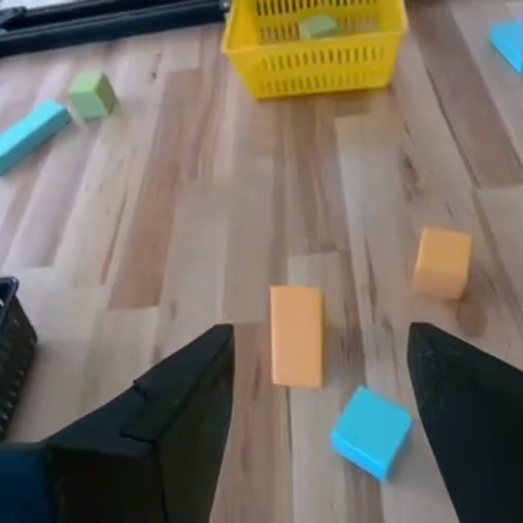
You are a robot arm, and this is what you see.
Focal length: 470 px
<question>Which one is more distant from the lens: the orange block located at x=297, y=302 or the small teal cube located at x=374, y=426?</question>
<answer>The orange block is further.</answer>
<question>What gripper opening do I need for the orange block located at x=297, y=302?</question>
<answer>Just about 3.0 cm.</answer>
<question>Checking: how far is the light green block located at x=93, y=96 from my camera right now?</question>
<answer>44.1 cm from the camera.</answer>
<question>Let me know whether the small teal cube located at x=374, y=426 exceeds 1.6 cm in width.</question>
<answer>Yes</answer>
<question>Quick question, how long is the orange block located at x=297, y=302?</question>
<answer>close to 5.7 cm</answer>
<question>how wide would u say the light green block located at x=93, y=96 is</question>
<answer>It's about 3.8 cm across.</answer>
